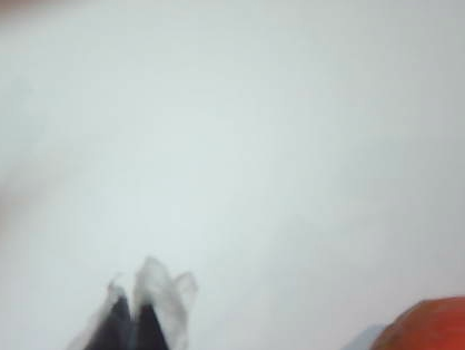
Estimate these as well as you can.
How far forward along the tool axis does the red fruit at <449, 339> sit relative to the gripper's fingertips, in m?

about 0.016 meters

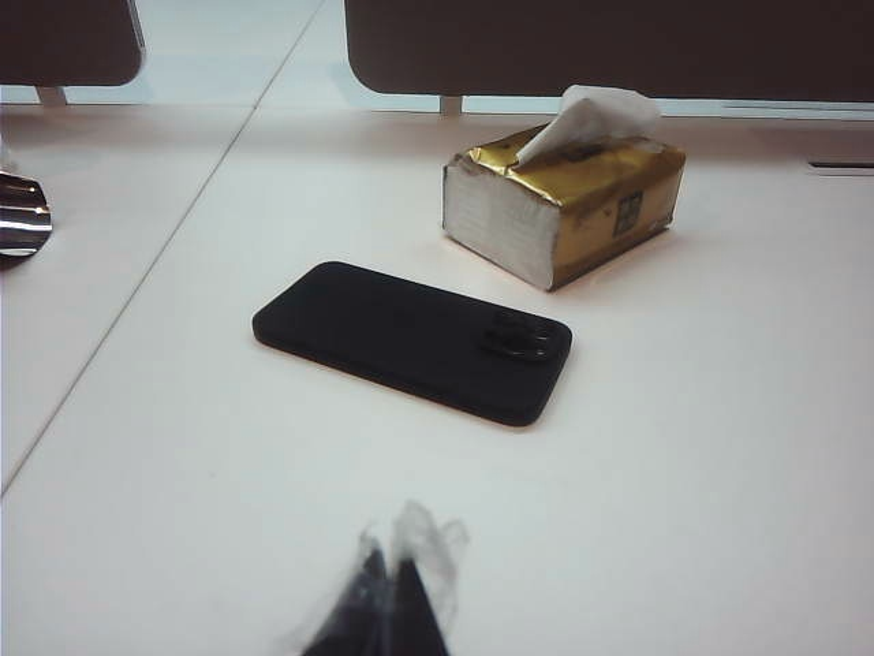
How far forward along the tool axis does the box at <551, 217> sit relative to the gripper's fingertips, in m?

about 0.274 meters

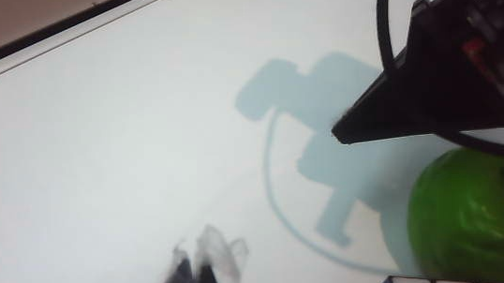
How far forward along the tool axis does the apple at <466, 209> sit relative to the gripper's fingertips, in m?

about 0.093 meters

